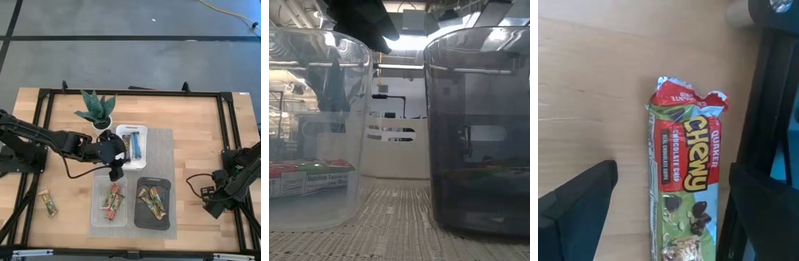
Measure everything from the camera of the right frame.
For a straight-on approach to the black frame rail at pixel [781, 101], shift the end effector 4.4 cm right and 3.3 cm up.
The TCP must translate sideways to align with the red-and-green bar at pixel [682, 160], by 0.3 cm right.
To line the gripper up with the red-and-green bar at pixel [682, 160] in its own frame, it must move 0.9 cm up.
